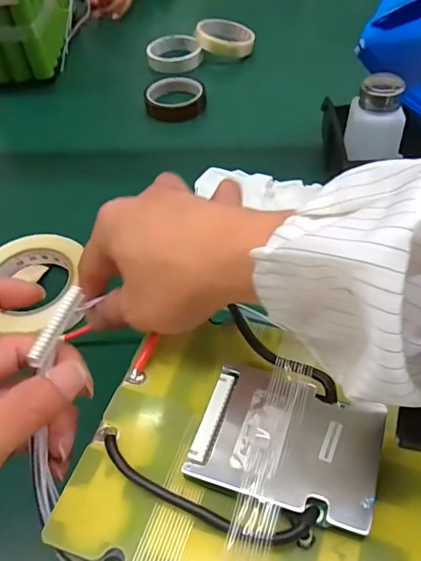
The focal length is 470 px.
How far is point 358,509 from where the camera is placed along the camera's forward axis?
184 mm

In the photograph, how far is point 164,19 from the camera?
0.969 m

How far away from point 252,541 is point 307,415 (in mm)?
61

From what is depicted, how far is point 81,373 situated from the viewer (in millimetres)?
222

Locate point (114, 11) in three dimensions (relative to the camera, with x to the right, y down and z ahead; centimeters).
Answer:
(-18.0, -50.1, 92.2)

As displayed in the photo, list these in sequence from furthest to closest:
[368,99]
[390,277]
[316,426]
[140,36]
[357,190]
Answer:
[140,36] > [368,99] > [316,426] > [357,190] > [390,277]

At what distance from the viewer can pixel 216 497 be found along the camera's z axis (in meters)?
0.202

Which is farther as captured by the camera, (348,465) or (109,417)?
(109,417)

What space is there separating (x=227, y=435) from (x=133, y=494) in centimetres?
5.0

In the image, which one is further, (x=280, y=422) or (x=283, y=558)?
(x=280, y=422)

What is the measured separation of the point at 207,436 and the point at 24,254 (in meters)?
0.368

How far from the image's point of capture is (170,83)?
71.8 cm

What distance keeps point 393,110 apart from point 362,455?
1.227 ft

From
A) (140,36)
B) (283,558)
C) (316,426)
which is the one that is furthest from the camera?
(140,36)

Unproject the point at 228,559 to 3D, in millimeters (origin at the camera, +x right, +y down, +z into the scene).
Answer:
(7, 113, 180)

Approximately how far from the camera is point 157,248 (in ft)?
0.679

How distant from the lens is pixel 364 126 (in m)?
0.479

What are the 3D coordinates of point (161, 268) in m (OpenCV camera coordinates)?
(-0.021, -0.004, 0.207)

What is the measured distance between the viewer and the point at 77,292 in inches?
9.53

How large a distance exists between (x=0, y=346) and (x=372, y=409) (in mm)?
185

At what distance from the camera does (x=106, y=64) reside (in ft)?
3.027

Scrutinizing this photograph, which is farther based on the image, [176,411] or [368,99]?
[368,99]

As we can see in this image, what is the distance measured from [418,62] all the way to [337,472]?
494 mm
